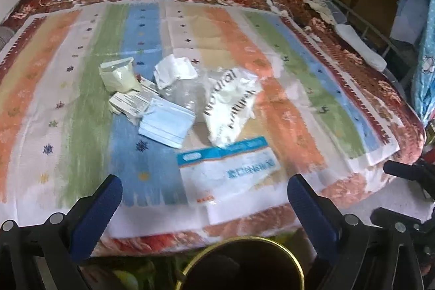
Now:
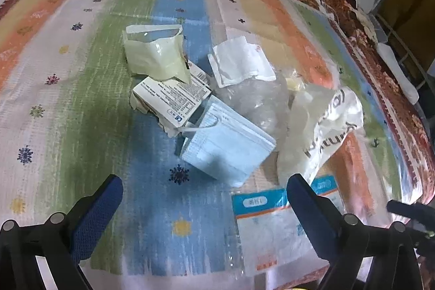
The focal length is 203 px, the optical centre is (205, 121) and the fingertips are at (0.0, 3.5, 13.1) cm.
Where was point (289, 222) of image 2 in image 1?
[218, 168]
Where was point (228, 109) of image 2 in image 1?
[162, 100]
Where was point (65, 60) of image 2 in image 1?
[66, 91]
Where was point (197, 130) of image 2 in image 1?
[144, 115]
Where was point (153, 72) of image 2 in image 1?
[119, 89]
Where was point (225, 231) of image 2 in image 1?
[172, 177]
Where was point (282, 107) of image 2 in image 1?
[201, 92]
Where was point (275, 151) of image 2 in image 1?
[201, 121]
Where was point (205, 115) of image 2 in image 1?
[149, 106]
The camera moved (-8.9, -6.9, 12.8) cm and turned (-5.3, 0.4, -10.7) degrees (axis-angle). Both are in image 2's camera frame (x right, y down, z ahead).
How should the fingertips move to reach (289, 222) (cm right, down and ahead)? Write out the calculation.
In image 1: (218, 168)
Lens distortion: too large to triangulate
Estimated depth ≈ 21.4 cm
Right of the camera ≈ 10.4 cm
Down from the camera ≈ 12.5 cm
Offset = (right, down, depth) − fingertips = (10.4, 12.5, 21.4) − (0.0, 3.5, 13.1) = (10.4, 9.0, 8.3) cm
Between the fingers? no
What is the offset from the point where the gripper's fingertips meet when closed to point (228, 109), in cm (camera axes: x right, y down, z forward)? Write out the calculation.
In image 1: (162, 100)
Lens distortion: small
Corrected for the turn = (162, 100) rotated by (5.3, -0.4, 10.7) degrees = (166, 73)
Parallax in x = 166 − 228 = -62 px
Pixels from centre = 166 − 205 = -39 px
Depth = (focal length × move right − pixels from centre × move ahead) ÷ parallax = (203 × (-8.9) − (-39) × 12.8) ÷ (-62) = (-1806.7 − (-499.2)) ÷ (-62) = -1307.5 ÷ (-62) = 21.1 cm
Right of the camera = (x − centre x) × depth ÷ focal length = (228 − 205) × 21.1 ÷ 203 = 2.4 cm
Down from the camera = (y − centre y) × depth ÷ focal length = (109 − 121) × 21.1 ÷ 203 = -1.2 cm
Offset = (right, down, depth) − fingertips = (2.4, -1.2, 21.1) − (0.0, 3.5, 13.1) = (2.4, -4.7, 8.0) cm
Between the fingers? no
